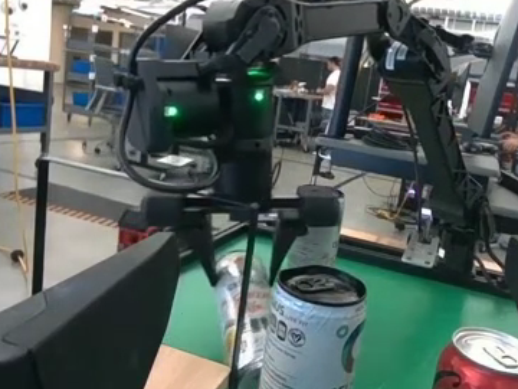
- Which direction should the black-topped can at (318, 293) be nudged, left or right, to bring it sideways toward the red can at (488, 383) in the picture?
- Right
- Reading the scene left to right like a line of text, which comes first, the black-topped can at (318, 293) or the red can at (488, 383)?
- The black-topped can
